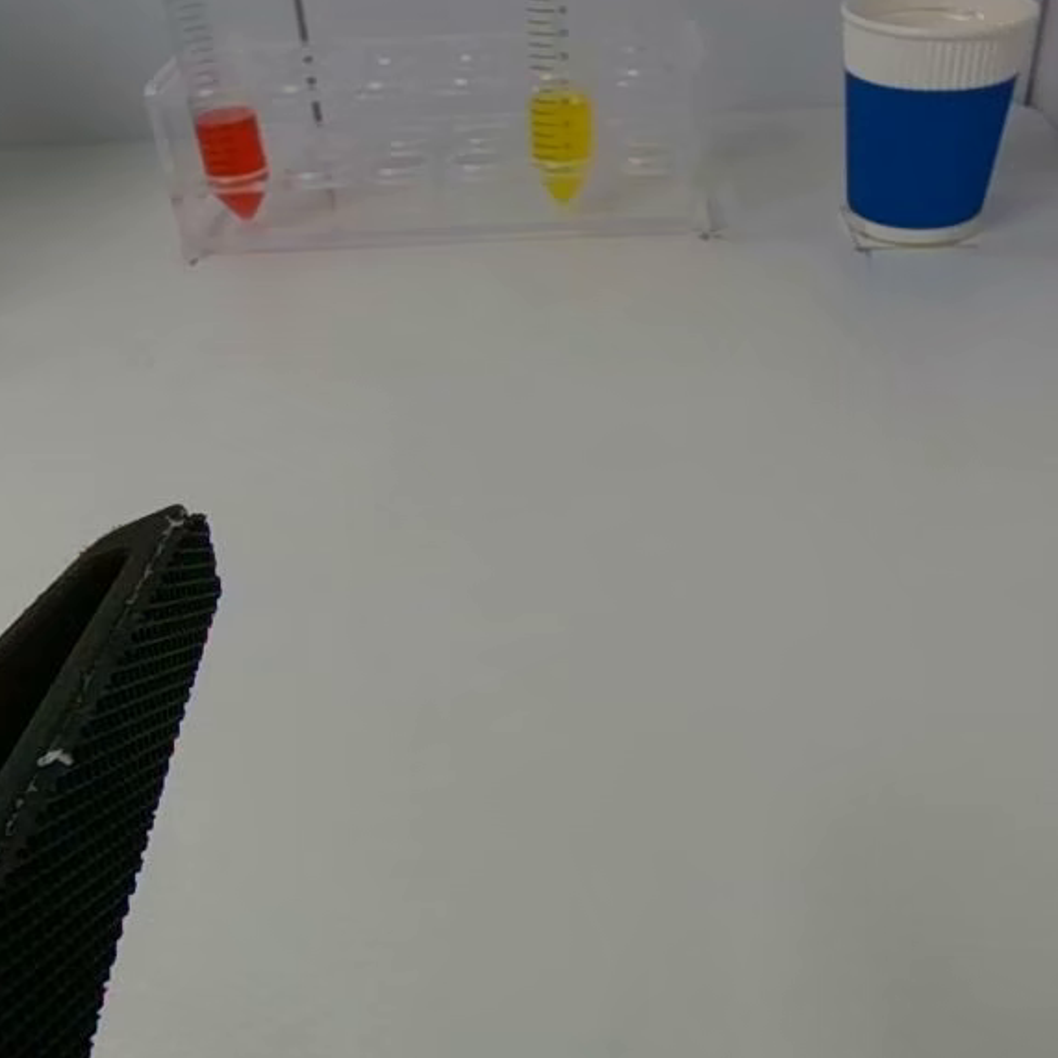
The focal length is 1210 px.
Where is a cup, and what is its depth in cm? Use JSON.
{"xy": [934, 34], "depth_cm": 45.8}
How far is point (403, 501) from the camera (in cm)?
38.2
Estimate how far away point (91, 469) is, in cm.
40.4
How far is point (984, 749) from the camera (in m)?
0.288
